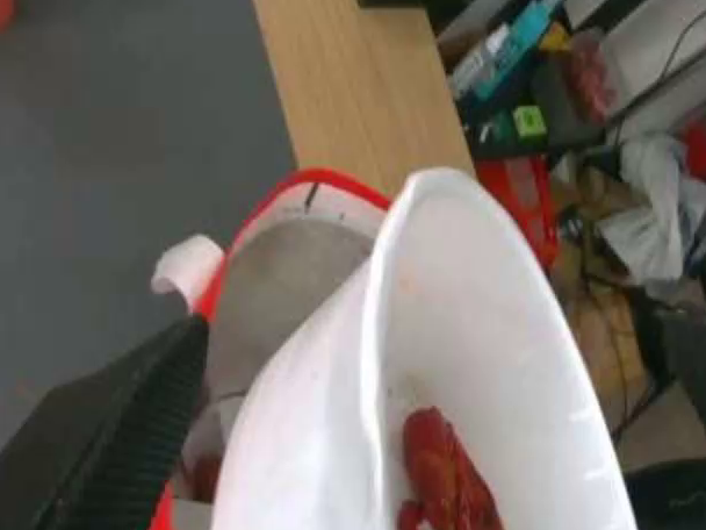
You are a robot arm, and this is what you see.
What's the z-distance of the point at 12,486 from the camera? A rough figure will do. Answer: roughly 8 centimetres
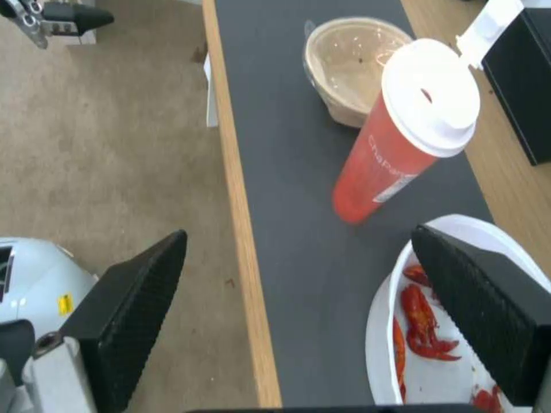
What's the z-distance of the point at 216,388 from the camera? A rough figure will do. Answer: roughly 101 centimetres
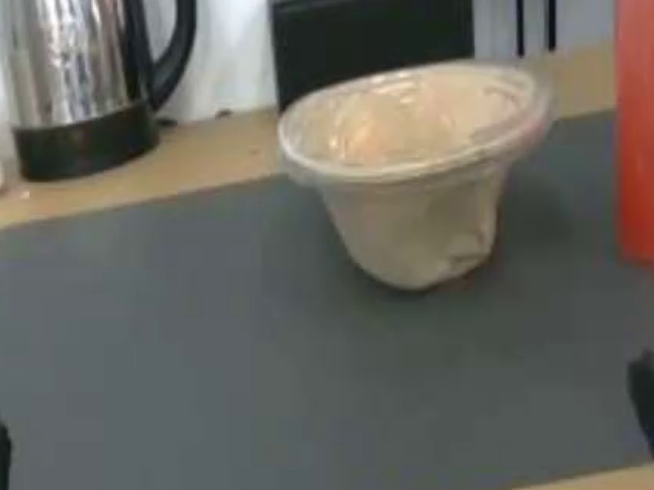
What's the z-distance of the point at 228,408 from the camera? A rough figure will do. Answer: roughly 36 centimetres
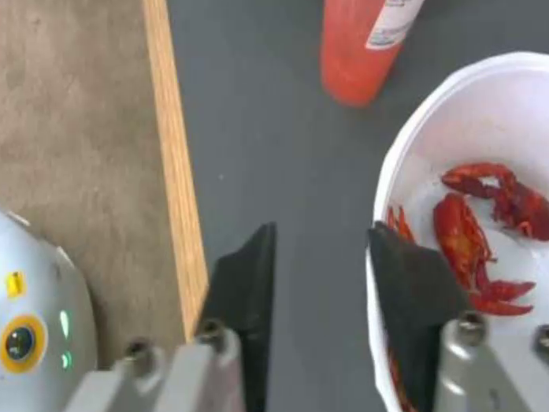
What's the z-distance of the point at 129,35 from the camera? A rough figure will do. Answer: roughly 127 centimetres
